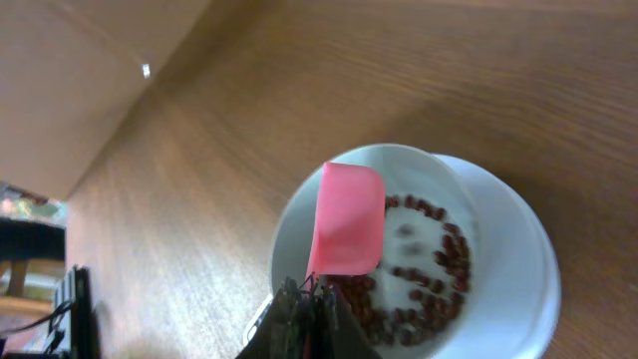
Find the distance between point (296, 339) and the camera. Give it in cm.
Depth: 6.2 centimetres.
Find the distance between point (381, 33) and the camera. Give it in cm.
Depth: 36.8 centimetres.
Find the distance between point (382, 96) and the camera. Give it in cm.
Depth: 32.4 centimetres.
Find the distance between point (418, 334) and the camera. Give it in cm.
Depth: 17.1 centimetres.
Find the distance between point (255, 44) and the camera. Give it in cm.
Depth: 55.0 centimetres.
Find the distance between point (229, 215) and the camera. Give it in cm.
Depth: 38.6 centimetres.
